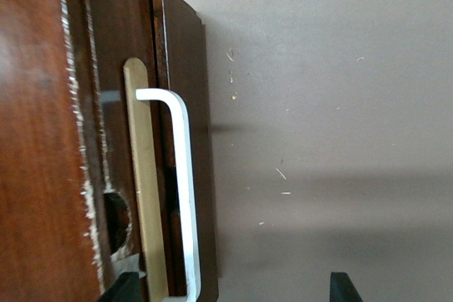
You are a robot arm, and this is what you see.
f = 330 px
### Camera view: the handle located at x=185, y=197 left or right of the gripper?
left

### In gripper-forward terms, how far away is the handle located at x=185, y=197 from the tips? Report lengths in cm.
5.7 centimetres

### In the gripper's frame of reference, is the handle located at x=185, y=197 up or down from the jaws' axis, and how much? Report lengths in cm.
up 3.1 centimetres

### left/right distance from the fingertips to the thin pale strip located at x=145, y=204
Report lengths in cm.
left 6.4 centimetres

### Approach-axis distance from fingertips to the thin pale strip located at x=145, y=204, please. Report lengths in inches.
2.2 inches

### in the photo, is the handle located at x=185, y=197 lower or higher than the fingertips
higher

